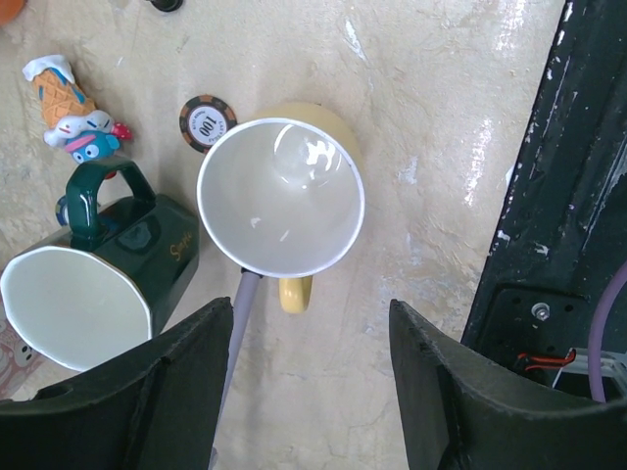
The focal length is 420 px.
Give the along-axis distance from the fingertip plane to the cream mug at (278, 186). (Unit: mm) 148 millimeters
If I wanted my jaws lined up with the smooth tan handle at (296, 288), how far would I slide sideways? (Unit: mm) Left: 12 millimeters
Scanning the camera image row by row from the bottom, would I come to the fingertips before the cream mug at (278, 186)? Yes
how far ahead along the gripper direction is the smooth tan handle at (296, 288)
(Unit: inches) 2.1 inches
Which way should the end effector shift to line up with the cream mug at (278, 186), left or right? Left
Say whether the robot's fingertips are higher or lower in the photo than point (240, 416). Higher
